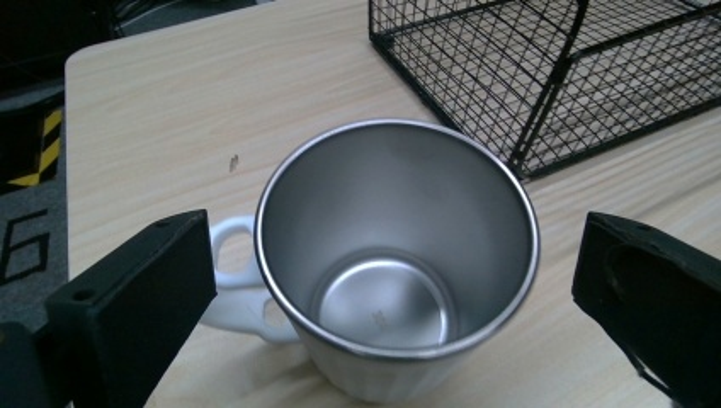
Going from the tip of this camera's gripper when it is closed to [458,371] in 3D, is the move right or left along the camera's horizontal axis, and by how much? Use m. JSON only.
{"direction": "right", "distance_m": 0.038}

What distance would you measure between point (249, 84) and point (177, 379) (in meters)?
0.233

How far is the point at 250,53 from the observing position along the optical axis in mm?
344

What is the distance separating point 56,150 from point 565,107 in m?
1.348

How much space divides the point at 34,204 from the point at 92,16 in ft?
2.216

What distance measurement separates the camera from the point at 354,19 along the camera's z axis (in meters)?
0.377

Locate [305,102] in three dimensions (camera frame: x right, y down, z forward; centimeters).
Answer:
(-4.5, -8.2, 30.0)

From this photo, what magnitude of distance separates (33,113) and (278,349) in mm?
1477

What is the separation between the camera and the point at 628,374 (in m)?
0.176

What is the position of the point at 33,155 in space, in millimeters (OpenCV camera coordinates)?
(-973, -145, 1087)

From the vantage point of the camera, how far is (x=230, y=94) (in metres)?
0.308

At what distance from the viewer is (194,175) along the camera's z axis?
0.841 ft

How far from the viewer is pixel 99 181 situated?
0.838 ft

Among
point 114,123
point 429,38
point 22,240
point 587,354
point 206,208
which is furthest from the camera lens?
point 22,240

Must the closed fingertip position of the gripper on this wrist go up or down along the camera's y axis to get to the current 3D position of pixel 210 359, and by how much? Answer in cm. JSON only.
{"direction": "down", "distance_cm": 7.1}

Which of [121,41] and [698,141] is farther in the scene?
[121,41]

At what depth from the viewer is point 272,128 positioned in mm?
283

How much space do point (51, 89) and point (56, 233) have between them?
63.4cm

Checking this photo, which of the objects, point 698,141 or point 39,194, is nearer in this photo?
point 698,141

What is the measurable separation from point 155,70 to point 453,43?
0.275 meters

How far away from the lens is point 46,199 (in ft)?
3.267

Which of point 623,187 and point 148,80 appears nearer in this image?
point 623,187

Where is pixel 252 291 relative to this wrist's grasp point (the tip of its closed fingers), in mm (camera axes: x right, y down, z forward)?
(-59, 32, 54)

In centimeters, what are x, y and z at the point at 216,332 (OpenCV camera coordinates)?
(-7.6, 6.7, 19.3)

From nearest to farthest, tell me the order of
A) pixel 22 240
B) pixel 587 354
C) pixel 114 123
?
pixel 587 354 → pixel 114 123 → pixel 22 240

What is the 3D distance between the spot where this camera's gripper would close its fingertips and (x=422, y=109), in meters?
0.200

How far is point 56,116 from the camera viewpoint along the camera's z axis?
1178 millimetres
